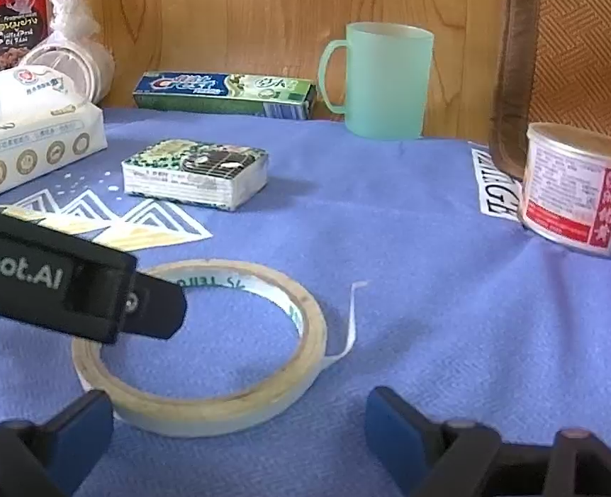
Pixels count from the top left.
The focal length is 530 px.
From where this photo was taken, how far away is the spot at pixel (x=123, y=104)? Answer in m. Number only.
0.581
Any idea how far the spot at pixel (x=123, y=104) is from the spot at pixel (x=421, y=305)? Answer in m. Number only.
0.492
Quick one: depth of the spot at pixel (x=444, y=106)? Answer in m. Number only.
0.524
what depth is the spot at pixel (x=61, y=384) at
Answer in m. Number only.
0.160
